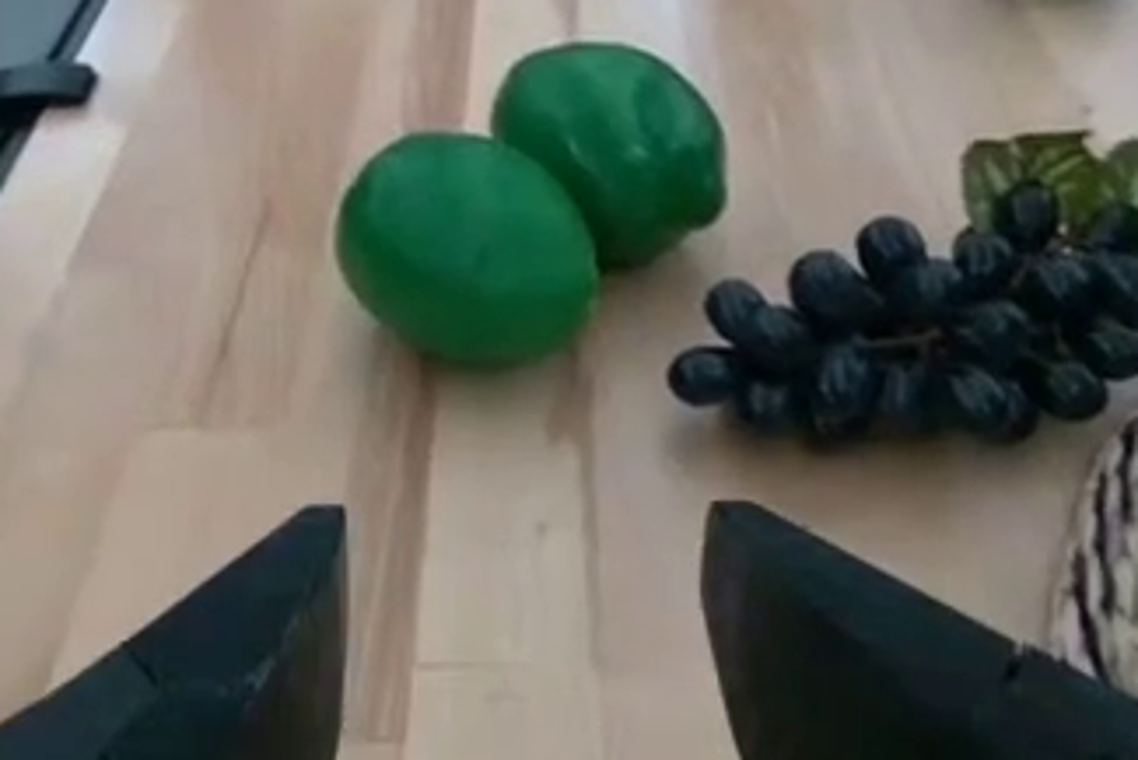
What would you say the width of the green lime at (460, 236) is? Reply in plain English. Best guess: 7.9 centimetres.
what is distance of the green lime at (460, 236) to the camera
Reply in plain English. The camera is 31.9 centimetres from the green lime at (460, 236).
